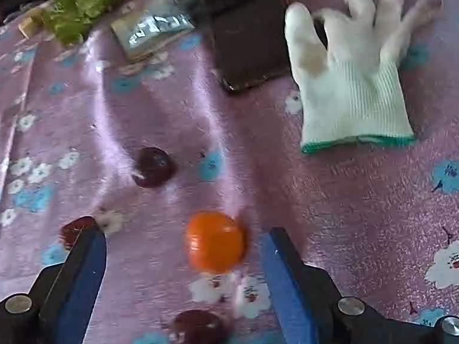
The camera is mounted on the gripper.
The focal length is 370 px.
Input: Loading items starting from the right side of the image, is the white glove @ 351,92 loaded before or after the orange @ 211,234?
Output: before
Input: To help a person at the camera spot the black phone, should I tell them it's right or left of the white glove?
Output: left
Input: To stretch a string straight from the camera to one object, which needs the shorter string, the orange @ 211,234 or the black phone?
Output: the orange
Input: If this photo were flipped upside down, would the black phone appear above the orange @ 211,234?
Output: no
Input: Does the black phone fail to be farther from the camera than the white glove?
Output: no
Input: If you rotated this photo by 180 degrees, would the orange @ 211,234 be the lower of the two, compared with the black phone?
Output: no
